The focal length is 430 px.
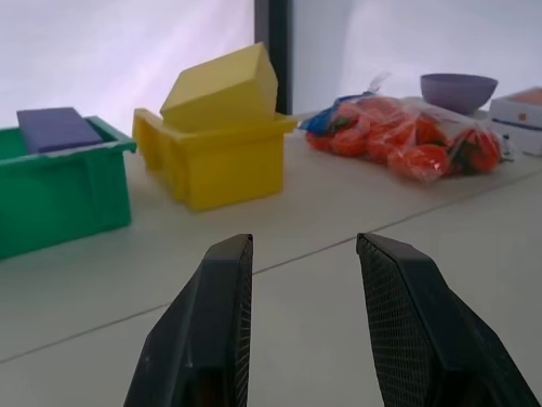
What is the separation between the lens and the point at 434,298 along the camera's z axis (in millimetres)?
69

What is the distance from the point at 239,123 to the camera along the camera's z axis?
0.414 metres

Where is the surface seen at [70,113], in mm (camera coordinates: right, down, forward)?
(-189, -85, 402)

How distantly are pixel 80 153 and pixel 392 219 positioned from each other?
270 mm

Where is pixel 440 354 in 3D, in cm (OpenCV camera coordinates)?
(2.4, 2.2, 6.0)

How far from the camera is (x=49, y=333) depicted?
0.821ft

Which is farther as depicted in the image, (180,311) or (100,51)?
(100,51)

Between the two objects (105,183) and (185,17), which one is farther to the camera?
(185,17)

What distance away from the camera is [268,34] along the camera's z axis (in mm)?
976

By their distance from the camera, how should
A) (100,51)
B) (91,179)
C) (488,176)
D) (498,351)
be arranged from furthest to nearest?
(100,51) > (488,176) > (91,179) > (498,351)

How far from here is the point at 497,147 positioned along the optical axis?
46.5cm

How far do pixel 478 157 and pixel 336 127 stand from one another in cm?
16.8

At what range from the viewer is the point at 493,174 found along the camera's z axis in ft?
1.599

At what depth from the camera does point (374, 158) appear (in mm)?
515

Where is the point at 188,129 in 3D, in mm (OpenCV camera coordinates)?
(-79, -71, 411)

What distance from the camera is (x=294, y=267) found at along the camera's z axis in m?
0.315

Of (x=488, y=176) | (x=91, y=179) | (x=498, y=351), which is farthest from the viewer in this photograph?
(x=488, y=176)

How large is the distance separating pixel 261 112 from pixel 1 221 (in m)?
0.241

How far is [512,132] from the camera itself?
569 millimetres

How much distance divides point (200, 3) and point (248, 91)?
0.599 metres

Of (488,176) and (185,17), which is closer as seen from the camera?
(488,176)

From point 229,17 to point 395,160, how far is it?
2.142 ft

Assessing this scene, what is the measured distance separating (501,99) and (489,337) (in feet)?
2.124
